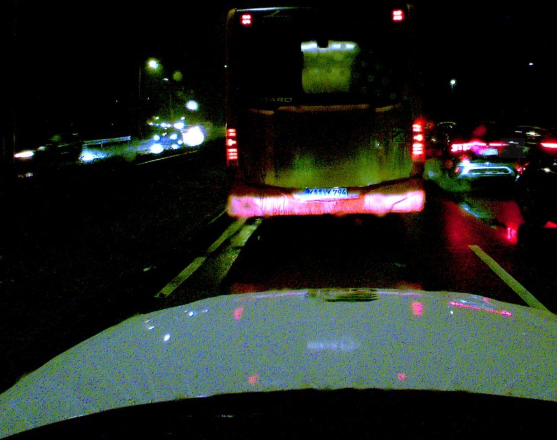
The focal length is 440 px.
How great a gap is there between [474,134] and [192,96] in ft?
186

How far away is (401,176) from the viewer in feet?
17.7

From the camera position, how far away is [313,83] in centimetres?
526

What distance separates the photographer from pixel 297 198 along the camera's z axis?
18.4ft

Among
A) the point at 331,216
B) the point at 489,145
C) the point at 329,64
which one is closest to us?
the point at 329,64

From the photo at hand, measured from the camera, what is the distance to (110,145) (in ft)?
117

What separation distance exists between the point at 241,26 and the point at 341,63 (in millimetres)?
1357

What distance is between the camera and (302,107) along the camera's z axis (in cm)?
534

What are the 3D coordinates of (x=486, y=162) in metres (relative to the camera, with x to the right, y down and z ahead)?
(4.67, -1.19, 9.41)

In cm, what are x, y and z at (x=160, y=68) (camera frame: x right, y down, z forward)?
(-1729, -2156, 6372)

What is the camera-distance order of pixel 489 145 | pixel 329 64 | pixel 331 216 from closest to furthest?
pixel 329 64 → pixel 331 216 → pixel 489 145

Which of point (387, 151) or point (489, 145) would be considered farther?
point (489, 145)

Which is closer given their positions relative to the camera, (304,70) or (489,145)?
(304,70)

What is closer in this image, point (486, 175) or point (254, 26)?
point (254, 26)

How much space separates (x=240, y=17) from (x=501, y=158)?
701cm

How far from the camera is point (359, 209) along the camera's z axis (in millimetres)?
5497

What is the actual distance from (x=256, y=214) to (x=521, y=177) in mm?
4157

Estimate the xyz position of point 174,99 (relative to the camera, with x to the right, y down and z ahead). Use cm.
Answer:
(-1676, -1893, 7083)

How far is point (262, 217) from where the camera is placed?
5667 mm

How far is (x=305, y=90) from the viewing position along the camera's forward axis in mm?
5316

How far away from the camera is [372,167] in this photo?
5.36m

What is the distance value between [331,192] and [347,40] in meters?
1.89

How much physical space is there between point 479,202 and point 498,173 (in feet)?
6.67
